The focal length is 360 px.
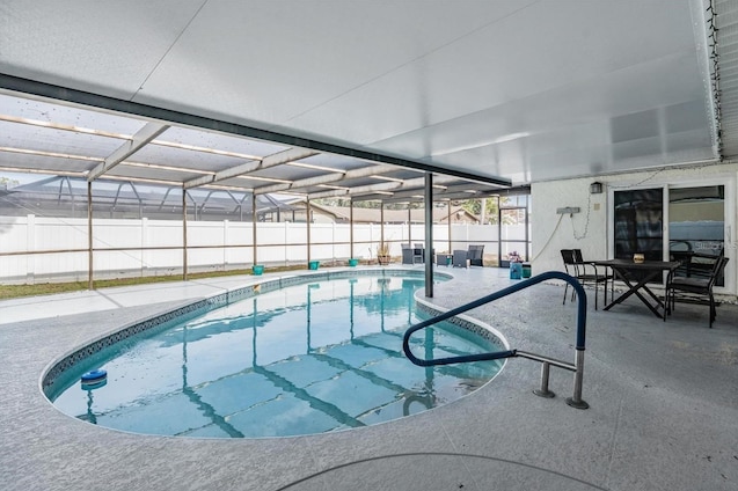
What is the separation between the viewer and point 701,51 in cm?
244

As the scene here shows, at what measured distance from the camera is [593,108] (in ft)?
11.8

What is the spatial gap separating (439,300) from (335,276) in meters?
5.99

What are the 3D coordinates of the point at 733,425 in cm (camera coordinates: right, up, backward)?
(229, -113, -226)

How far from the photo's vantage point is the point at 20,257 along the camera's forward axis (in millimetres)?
9007

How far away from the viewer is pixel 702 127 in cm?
422

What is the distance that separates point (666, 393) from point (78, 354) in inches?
226

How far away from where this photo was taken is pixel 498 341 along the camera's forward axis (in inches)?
176

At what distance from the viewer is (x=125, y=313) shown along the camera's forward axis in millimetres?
5735

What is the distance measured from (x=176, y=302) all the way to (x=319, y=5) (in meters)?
6.22

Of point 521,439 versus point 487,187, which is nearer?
point 521,439

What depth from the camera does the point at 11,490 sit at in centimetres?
173

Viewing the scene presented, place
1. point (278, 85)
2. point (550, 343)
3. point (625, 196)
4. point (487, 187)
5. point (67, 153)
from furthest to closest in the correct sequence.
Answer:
point (487, 187) > point (625, 196) > point (67, 153) > point (550, 343) > point (278, 85)

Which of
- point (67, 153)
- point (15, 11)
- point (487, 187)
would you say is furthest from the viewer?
point (487, 187)

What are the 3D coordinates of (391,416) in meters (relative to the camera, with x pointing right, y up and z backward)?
(0.19, -1.50, -3.17)

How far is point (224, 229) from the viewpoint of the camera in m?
13.0

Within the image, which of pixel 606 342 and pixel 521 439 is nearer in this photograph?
pixel 521 439

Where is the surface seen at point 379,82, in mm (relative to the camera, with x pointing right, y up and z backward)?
(83, 1315, -2904)

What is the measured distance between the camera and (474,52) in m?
2.45

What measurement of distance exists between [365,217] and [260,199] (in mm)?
7476

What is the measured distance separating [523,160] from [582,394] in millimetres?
4434

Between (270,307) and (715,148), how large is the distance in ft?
26.3
